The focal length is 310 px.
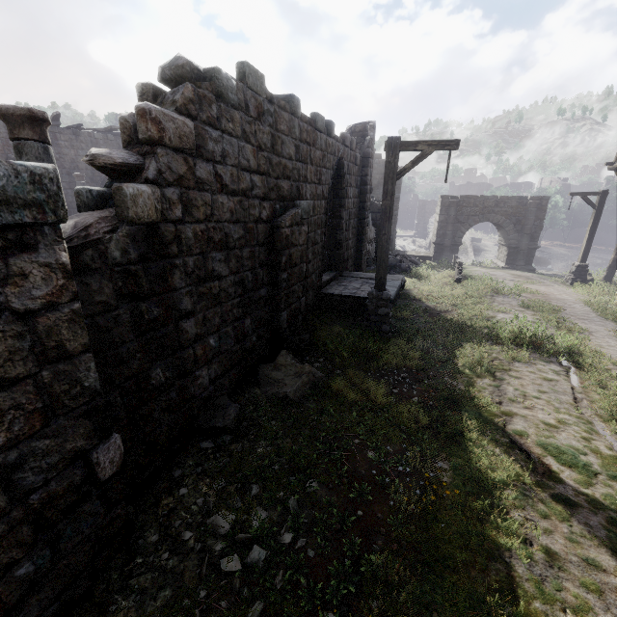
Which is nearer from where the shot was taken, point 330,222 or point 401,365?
point 401,365

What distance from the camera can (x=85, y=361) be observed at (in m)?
2.57

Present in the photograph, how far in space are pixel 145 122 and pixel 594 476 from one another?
6.79 meters

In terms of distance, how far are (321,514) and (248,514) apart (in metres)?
0.84

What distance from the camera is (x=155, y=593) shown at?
9.30ft

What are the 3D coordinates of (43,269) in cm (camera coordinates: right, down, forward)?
(-190, -28, 222)

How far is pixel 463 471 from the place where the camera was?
158 inches

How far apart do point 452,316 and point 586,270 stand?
38.1ft

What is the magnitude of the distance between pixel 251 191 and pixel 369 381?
4.05 metres

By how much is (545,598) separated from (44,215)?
506 centimetres

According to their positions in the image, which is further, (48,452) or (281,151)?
(281,151)

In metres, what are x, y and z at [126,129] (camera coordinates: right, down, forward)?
(-2.18, -2.14, 3.70)

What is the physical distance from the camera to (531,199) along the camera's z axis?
77.0 ft

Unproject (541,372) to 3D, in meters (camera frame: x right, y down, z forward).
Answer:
(4.80, 1.32, 6.36)

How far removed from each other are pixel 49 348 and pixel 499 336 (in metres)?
8.84

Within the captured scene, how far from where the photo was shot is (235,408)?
486 centimetres

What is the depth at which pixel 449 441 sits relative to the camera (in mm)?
4688

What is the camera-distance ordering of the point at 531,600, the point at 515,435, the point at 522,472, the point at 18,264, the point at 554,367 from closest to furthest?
the point at 18,264 → the point at 531,600 → the point at 522,472 → the point at 515,435 → the point at 554,367

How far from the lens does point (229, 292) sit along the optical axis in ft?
16.7

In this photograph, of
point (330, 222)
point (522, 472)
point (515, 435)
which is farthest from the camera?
point (330, 222)

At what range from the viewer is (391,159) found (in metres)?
7.00

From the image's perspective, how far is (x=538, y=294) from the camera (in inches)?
495

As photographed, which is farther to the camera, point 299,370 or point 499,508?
point 299,370
